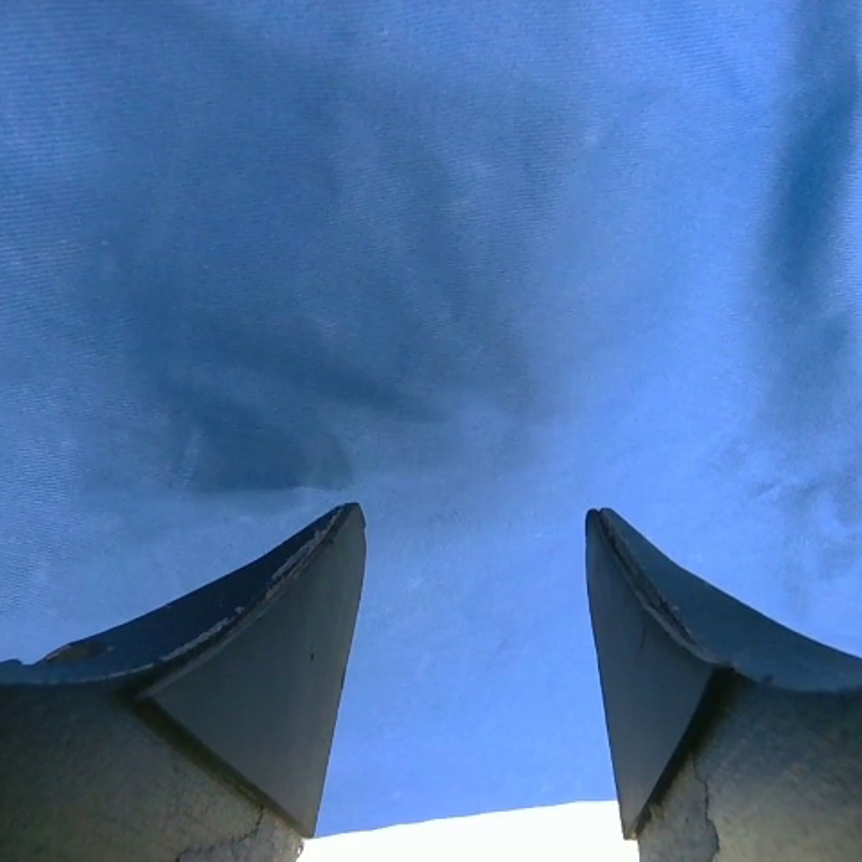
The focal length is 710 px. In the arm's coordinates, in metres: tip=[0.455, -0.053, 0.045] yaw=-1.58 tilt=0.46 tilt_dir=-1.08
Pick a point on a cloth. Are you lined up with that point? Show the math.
Cloth: pixel (482, 270)
Where the gripper would land: (444, 461)
Offset right in the image: about 0.009 m
Offset up in the image: about 0.047 m
Image right, in the arm's axes = (cos(yaw), sin(yaw)) = (cos(-1.58), sin(-1.58)) = (-0.009, -1.000)
Image up, in the arm's axes = (-sin(yaw), cos(yaw)) = (1.000, -0.009)
Move = offset right * image right + offset up * image up = 0.009 * (-0.009, -1.000) + 0.047 * (1.000, -0.009) = (0.047, -0.009) m
Goal = tip + move = (0.455, -0.053) + (0.047, -0.009) = (0.502, -0.062) m
Length of the move = sqrt(0.047^2 + (-0.009)^2) = 0.048 m
Lined up (within 0.02 m)? 0.048 >= 0.02, so no
